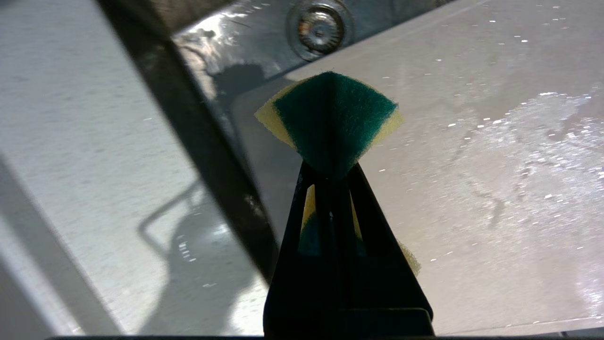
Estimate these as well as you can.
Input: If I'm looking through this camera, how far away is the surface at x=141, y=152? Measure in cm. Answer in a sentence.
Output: It's about 32.8 centimetres away.
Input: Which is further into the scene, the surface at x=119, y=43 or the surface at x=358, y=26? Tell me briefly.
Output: the surface at x=358, y=26
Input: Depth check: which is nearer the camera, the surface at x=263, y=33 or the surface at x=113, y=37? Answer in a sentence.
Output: The surface at x=113, y=37 is closest.
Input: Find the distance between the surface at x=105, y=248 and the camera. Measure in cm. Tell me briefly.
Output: Around 32.9 centimetres.
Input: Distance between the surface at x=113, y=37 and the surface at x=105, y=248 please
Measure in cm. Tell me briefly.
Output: ~22.6 centimetres
